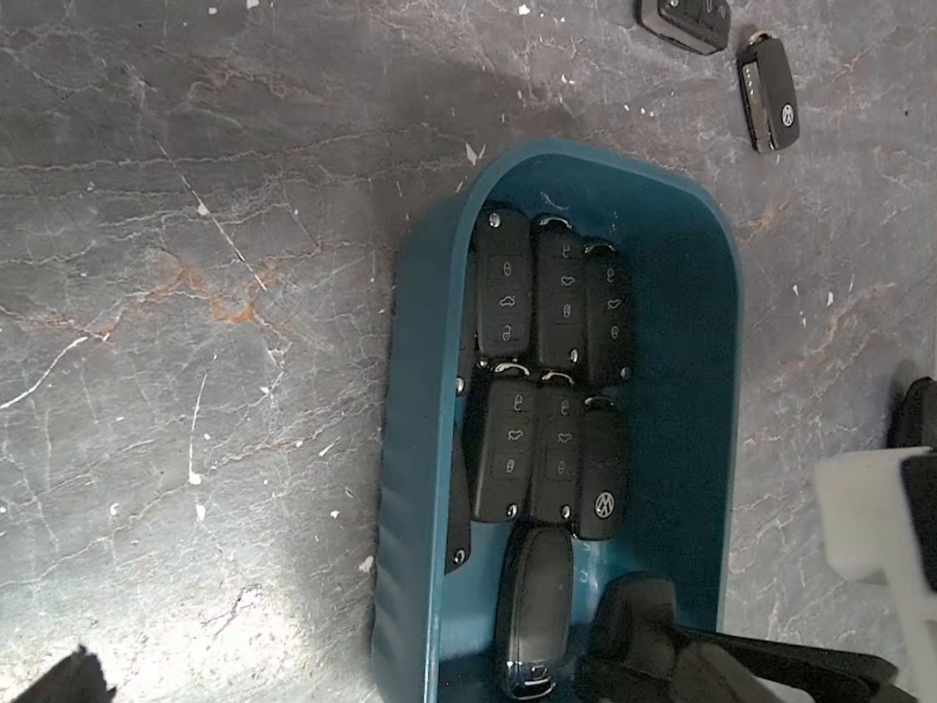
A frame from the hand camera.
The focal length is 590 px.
(1) Estimate the actual length of the black car key @ (536, 587). Answer in centimeters. Tell me briefly.
Solution: Roughly 8.0 cm at its longest.
